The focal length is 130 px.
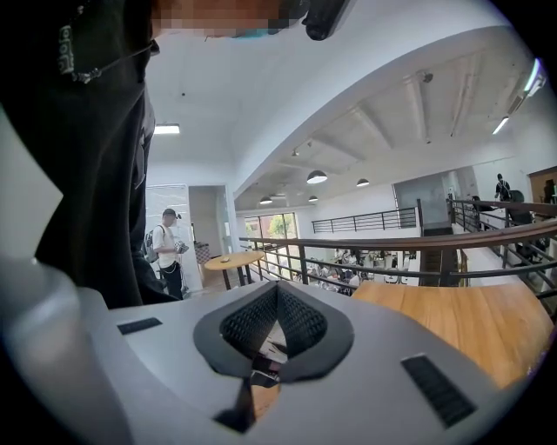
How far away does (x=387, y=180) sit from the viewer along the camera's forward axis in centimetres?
446.9

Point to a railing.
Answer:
[392, 238]

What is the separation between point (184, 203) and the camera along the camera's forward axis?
247.0 centimetres

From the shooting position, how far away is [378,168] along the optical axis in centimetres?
465.2

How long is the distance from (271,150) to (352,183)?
18.093 feet

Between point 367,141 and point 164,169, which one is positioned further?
point 367,141

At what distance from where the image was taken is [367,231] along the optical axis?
5474mm

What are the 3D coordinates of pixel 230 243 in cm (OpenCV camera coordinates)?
(-119.5, 59.5, 305.5)

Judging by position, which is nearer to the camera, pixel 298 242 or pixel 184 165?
pixel 298 242

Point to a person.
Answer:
(168, 252)

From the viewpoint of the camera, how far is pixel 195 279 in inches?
99.74

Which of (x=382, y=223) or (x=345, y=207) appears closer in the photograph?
(x=382, y=223)

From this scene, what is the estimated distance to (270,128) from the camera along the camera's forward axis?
1.588m

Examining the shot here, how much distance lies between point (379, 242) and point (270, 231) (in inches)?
253.56

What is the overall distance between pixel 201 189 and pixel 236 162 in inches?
41.68

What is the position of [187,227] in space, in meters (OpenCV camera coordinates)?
(-1.961, 0.171, 2.481)

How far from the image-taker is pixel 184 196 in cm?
246.5

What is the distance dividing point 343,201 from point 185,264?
6857 mm

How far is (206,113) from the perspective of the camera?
201.4 cm
